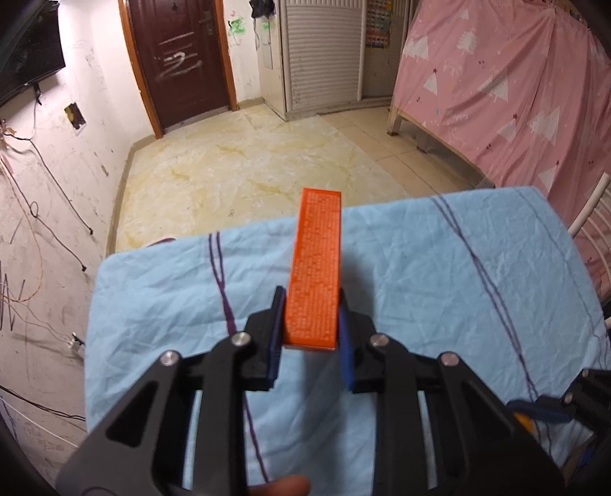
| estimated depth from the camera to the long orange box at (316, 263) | 11.3 centimeters. |
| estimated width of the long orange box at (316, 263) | 2.3 centimeters. |
